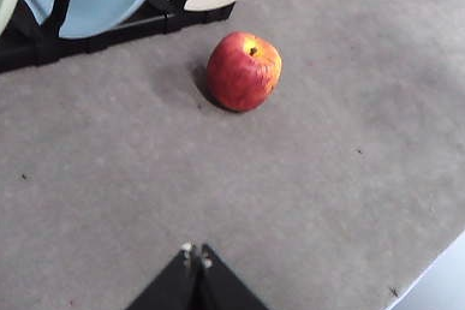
<question>Determine the axial distance between the fingertips and the apple seen at (244,63). Report lengths in centimetres. No need to be exact. Format: JSON</question>
<answer>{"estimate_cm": 39}</answer>
<question>Is the robot's tool lined up with the apple seen at (244,63), allowing 2 centimeters of error? Format: JSON</question>
<answer>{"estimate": false}</answer>
